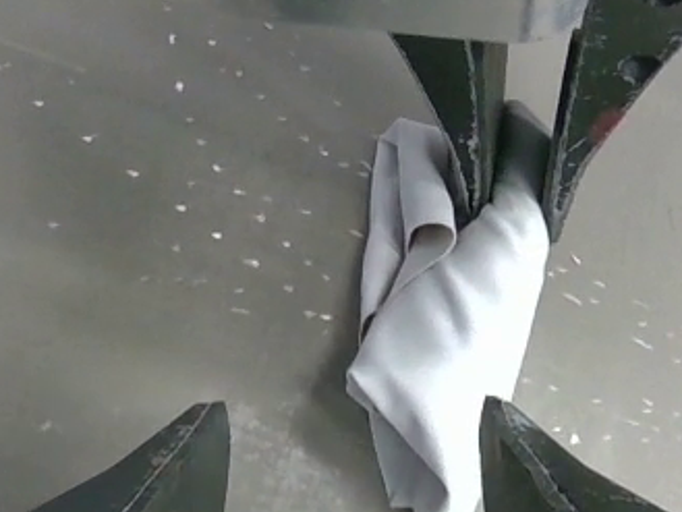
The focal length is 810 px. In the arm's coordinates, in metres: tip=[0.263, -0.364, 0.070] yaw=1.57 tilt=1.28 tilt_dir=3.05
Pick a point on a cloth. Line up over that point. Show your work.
Cloth: at (448, 301)
Spot straight below the gripper: (288, 474)
Error right in the image ≈ 0.033 m
Error up in the image ≈ 0.039 m
Image right, in the arm's axes = (cos(yaw), sin(yaw)) = (cos(1.57), sin(1.57)) = (0.001, 1.000)
Image up, in the arm's axes = (-sin(yaw), cos(yaw)) = (-1.000, 0.001)
Move = error right * image right + error up * image up = 0.033 * (0.001, 1.000) + 0.039 * (-1.000, 0.001) = (-0.039, 0.033) m
New position = tip + move = (0.263, -0.364) + (-0.039, 0.033) = (0.224, -0.331) m
Distance to move = sqrt((-0.039)^2 + 0.033^2) = 0.051 m
Lined up already (within 0.02 m)? 0.051 >= 0.02, so no
